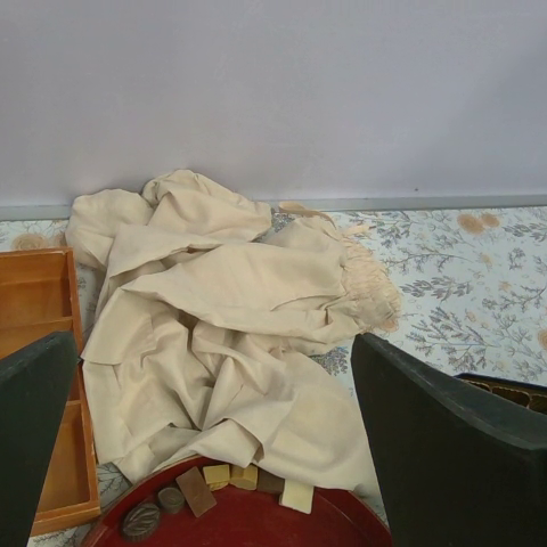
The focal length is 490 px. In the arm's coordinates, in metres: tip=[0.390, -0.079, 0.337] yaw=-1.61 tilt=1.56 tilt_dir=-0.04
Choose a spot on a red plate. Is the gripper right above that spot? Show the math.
Red plate: pixel (247, 521)
Where the gripper would land: below the picture
Offset right in the picture ≈ 0.080 m
Offset up in the picture ≈ 0.024 m
Picture right, in the arm's axes = (cos(yaw), sin(yaw)) = (cos(-1.61), sin(-1.61)) = (-0.039, -0.999)
Picture up, in the arm's axes = (-sin(yaw), cos(yaw)) = (0.999, -0.039)
Move = offset right * picture right + offset up * picture up = 0.080 * (-0.039, -0.999) + 0.024 * (0.999, -0.039) = (0.021, -0.081) m
Target = tip + move = (0.390, -0.079) + (0.021, -0.081) = (0.411, -0.160) m
Length of the move = sqrt(0.021^2 + (-0.081)^2) = 0.084 m
Lined up (within 0.02 m)? 0.084 >= 0.02, so no
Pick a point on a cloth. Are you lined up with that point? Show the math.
Cloth: pixel (220, 307)
Where the gripper would land: below the picture
Offset right in the picture ≈ 0.046 m
Offset up in the picture ≈ 0.202 m
Picture right, in the arm's axes = (cos(yaw), sin(yaw)) = (cos(-1.61), sin(-1.61)) = (-0.039, -0.999)
Picture up, in the arm's axes = (-sin(yaw), cos(yaw)) = (0.999, -0.039)
Move = offset right * picture right + offset up * picture up = 0.046 * (-0.039, -0.999) + 0.202 * (0.999, -0.039) = (0.200, -0.054) m
Target = tip + move = (0.390, -0.079) + (0.200, -0.054) = (0.590, -0.133) m
Length of the move = sqrt(0.200^2 + (-0.054)^2) = 0.207 m
Lined up (within 0.02 m)? 0.207 >= 0.02, so no
